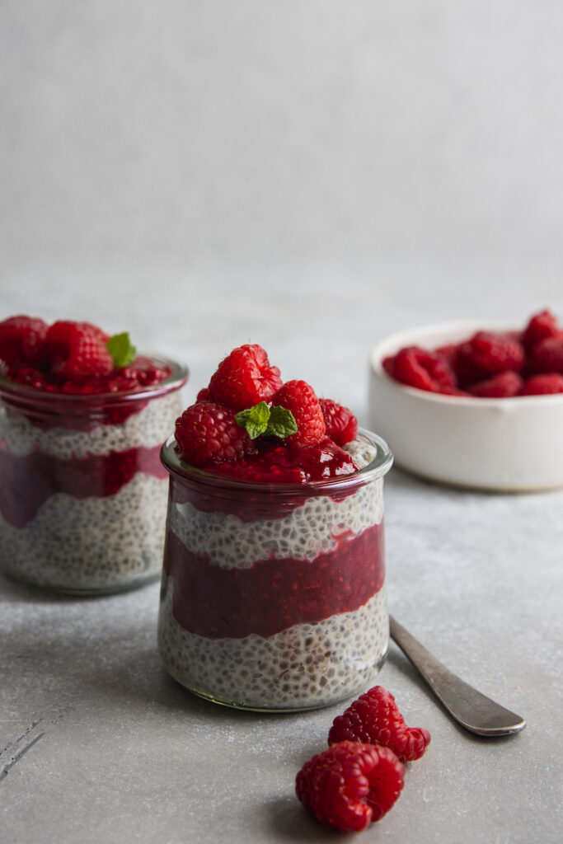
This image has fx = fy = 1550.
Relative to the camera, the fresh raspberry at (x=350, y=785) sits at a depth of 388 mm.
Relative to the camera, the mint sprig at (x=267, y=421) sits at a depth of 424 mm.
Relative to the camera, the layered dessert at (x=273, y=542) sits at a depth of 421 mm.
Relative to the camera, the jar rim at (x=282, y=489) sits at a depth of 415 mm.
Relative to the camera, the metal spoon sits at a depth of 452 mm.
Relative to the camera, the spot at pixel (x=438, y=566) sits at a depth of 546 mm.
